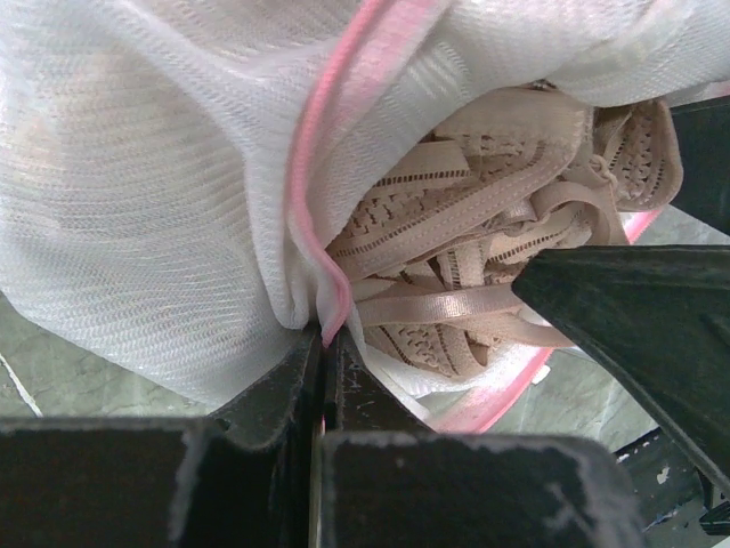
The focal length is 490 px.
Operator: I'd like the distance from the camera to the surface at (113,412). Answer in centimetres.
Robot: About 14.7cm.
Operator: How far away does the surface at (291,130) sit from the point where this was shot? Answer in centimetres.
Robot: About 8.6cm.
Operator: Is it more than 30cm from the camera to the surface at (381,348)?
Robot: No.
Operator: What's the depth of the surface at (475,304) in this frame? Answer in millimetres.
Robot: About 131mm.
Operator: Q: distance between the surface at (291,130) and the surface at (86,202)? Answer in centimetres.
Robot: About 4.2cm.
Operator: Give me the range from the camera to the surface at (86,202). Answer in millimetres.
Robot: About 91mm.
